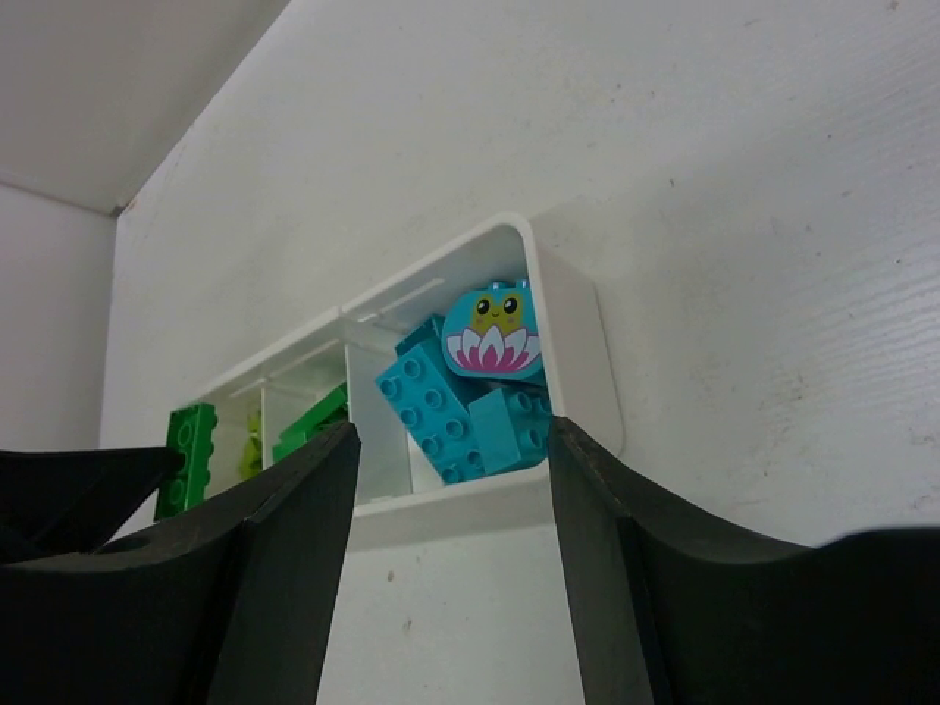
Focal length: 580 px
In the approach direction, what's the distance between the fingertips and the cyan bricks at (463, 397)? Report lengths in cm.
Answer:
6.9
